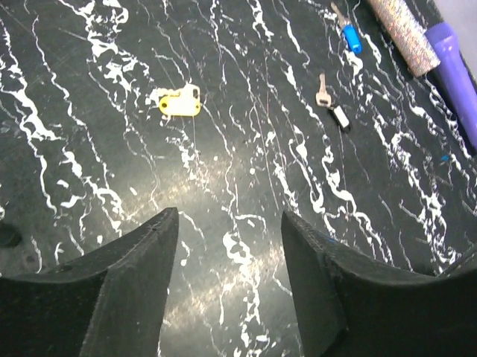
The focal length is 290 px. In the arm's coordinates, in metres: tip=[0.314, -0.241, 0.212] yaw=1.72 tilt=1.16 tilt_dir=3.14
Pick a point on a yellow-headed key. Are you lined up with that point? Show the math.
Yellow-headed key: at (179, 102)
Where the gripper would land if lowered straight down: (174, 238)
Gap right in the picture ~ -0.005 m
Gap up in the picture ~ 0.162 m
Picture right, in the arm's axes = (cos(yaw), sin(yaw)) = (cos(1.72), sin(1.72)) = (-0.149, 0.989)
Picture up, in the arm's axes = (-sin(yaw), cos(yaw)) = (-0.989, -0.149)
Move = gap right * picture right + gap up * picture up = -0.005 * (-0.149, 0.989) + 0.162 * (-0.989, -0.149) = (-0.159, -0.029) m
Goal = tip + move = (0.314, -0.241) + (-0.159, -0.029) = (0.155, -0.270) m
Distance to move = sqrt((-0.159)**2 + (-0.029)**2) = 0.162 m
Lined up (within 0.02 m)? 0.162 >= 0.02, so no
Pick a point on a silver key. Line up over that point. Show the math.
Silver key: at (323, 91)
Where the gripper would land if lowered straight down: (174, 238)
Gap right in the picture ~ 0.200 m
Gap up in the picture ~ 0.216 m
Picture right, in the arm's axes = (cos(yaw), sin(yaw)) = (cos(1.72), sin(1.72)) = (-0.149, 0.989)
Picture up, in the arm's axes = (-sin(yaw), cos(yaw)) = (-0.989, -0.149)
Move = gap right * picture right + gap up * picture up = 0.200 * (-0.149, 0.989) + 0.216 * (-0.989, -0.149) = (-0.243, 0.166) m
Goal = tip + move = (0.314, -0.241) + (-0.243, 0.166) = (0.071, -0.075) m
Distance to move = sqrt((-0.243)**2 + 0.166**2) = 0.294 m
Lined up before moving (within 0.02 m)? 0.294 >= 0.02, so no
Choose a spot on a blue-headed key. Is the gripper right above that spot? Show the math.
Blue-headed key: at (350, 36)
Where the gripper would land if lowered straight down: (174, 238)
Gap right in the picture ~ 0.256 m
Gap up in the picture ~ 0.322 m
Picture right, in the arm's axes = (cos(yaw), sin(yaw)) = (cos(1.72), sin(1.72)) = (-0.149, 0.989)
Picture up, in the arm's axes = (-sin(yaw), cos(yaw)) = (-0.989, -0.149)
Move = gap right * picture right + gap up * picture up = 0.256 * (-0.149, 0.989) + 0.322 * (-0.989, -0.149) = (-0.357, 0.205) m
Goal = tip + move = (0.314, -0.241) + (-0.357, 0.205) = (-0.043, -0.036) m
Distance to move = sqrt((-0.357)**2 + 0.205**2) = 0.412 m
Lined up (within 0.02 m)? 0.412 >= 0.02, so no
